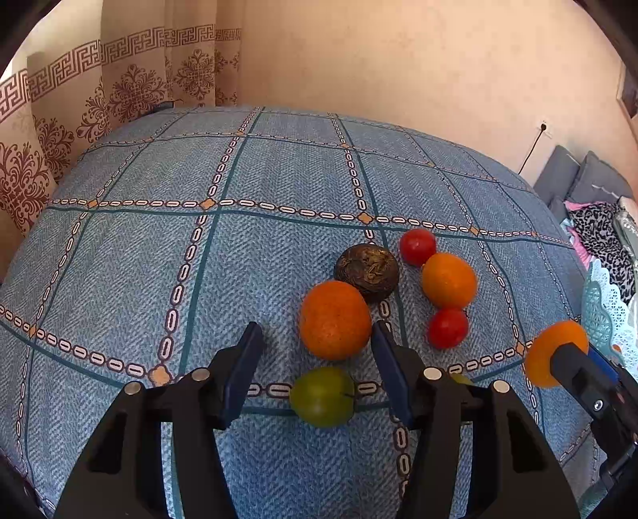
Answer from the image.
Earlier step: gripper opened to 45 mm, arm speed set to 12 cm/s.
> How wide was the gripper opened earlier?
The gripper was opened to 45 mm.
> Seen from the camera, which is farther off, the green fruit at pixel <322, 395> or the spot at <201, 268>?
the spot at <201, 268>
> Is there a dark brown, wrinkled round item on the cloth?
Yes, a dark brown, wrinkled round item is on the cloth.
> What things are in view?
Fruit, tomatoes, patterned cloth, black grippers, curtain, cushions.
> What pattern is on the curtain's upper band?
It has a reddish-brown Greek key pattern.
